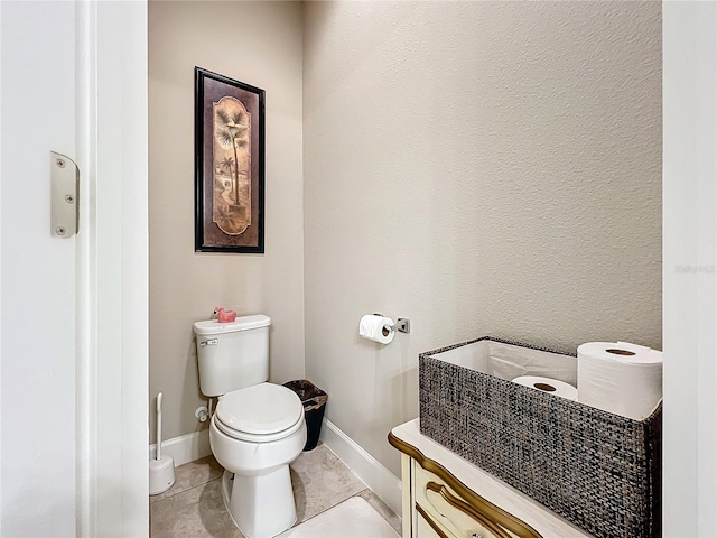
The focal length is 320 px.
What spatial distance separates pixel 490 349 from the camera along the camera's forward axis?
98cm

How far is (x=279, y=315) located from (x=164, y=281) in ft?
2.14

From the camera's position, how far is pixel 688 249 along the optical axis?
330 mm

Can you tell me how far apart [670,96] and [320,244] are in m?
1.63

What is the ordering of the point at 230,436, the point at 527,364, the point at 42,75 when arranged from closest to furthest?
the point at 42,75
the point at 527,364
the point at 230,436

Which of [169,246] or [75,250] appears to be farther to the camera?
[169,246]

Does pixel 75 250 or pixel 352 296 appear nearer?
pixel 75 250

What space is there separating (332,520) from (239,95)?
85.1 inches

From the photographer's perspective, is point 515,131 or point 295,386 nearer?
point 515,131

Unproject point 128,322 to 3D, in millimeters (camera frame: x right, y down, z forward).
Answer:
(-343, 79, 474)

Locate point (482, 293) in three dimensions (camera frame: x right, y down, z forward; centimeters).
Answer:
(41, 8, 104)

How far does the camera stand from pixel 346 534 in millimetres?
1271

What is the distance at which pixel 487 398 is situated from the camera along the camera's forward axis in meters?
0.68

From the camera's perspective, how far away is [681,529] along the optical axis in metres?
0.35

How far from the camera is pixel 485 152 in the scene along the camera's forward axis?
103 centimetres

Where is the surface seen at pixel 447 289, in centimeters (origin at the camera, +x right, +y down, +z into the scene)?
(32, 7, 115)

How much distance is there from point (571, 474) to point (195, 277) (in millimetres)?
1734

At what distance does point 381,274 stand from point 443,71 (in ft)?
2.67

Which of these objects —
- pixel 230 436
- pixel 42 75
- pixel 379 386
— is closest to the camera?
pixel 42 75

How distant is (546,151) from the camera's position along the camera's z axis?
0.89 meters

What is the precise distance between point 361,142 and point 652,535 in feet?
4.96

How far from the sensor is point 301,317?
2066 mm

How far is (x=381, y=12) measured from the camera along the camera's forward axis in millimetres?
1387
